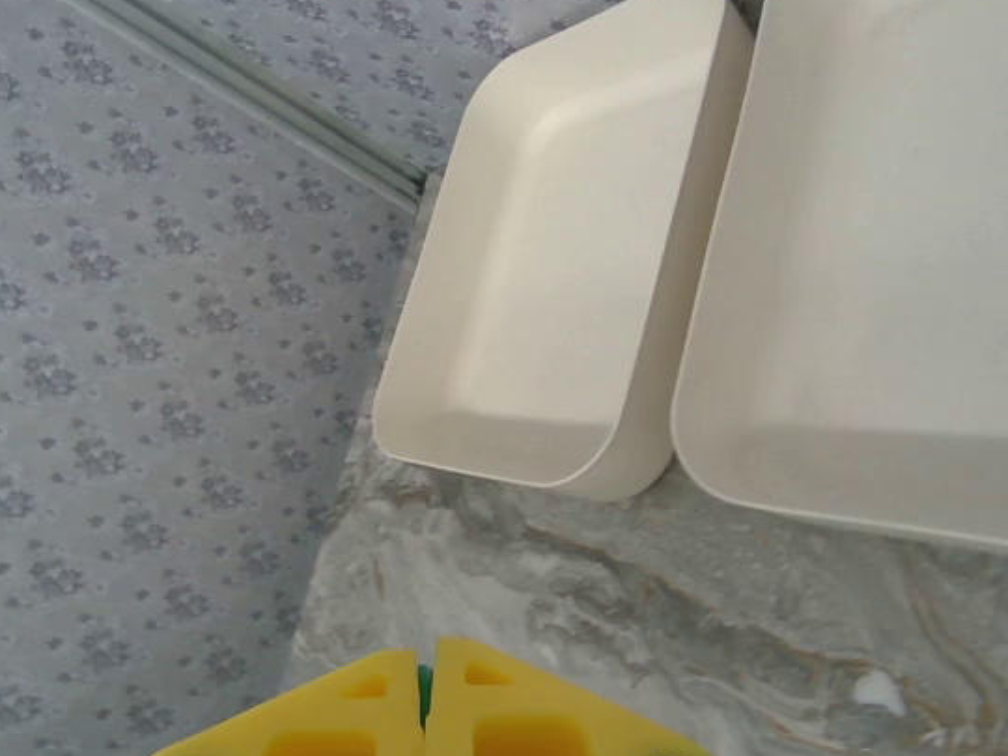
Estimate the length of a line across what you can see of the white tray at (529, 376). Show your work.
Physical span ≈ 35.5 cm
Edges: (512, 480), (605, 11)
Apparent span = sqrt((605 - 512)^2 + (480 - 11)^2) = 478 px
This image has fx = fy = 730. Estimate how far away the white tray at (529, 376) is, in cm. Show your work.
Distance = focal length * physical span / apparent span = 730 * 35.5 / 478 = 54.2 cm
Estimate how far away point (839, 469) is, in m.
0.379
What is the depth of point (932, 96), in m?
0.404
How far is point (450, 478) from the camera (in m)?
0.629
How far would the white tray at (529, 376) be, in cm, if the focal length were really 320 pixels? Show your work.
Distance = focal length * physical span / apparent span = 320 * 35.5 / 478 = 23.8 cm
